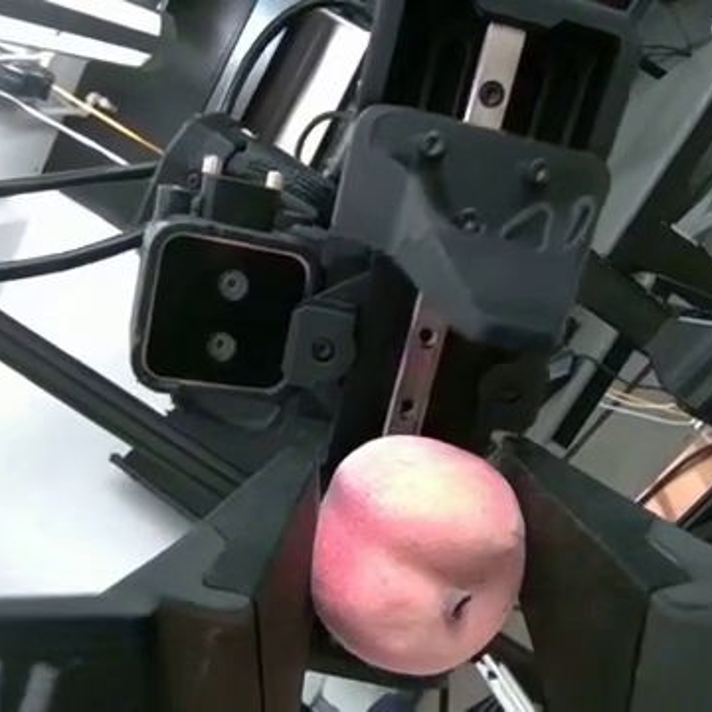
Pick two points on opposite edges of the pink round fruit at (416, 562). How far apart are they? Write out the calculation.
Real span ~ 3.2 cm
Edges: (395, 670), (441, 442)
Span in the image = sqrt((441 - 395)**2 + (670 - 442)**2) = 233 px
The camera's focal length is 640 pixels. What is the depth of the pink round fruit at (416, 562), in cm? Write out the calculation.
Distance from the camera = focal length * real span / span in the image = 640 * 3.2 / 233 = 8.8 cm
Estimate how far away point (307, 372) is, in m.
0.157
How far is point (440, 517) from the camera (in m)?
0.087
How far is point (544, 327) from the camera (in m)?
0.110
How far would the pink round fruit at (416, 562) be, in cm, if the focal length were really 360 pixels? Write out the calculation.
Distance from the camera = focal length * real span / span in the image = 360 * 3.2 / 233 = 4.9 cm
